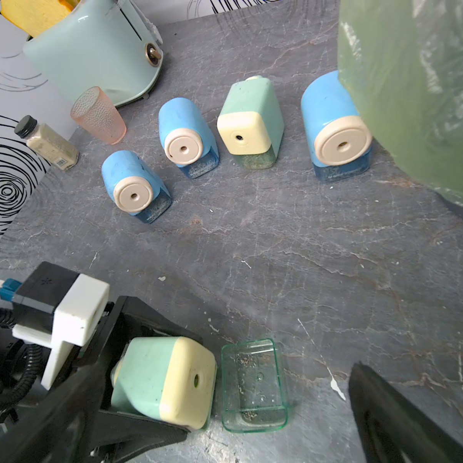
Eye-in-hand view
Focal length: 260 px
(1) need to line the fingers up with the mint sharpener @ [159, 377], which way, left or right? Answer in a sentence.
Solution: The side of the gripper that the mint sharpener @ [159, 377] is on is the left.
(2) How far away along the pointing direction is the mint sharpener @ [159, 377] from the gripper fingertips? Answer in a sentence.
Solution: Along the gripper's pointing direction, the mint sharpener @ [159, 377] lies ahead of the fingertips by 0.063 metres.
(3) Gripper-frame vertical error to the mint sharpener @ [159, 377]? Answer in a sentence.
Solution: In gripper coordinates, the vertical correction needed to align with the mint sharpener @ [159, 377] is 0.087 metres down.
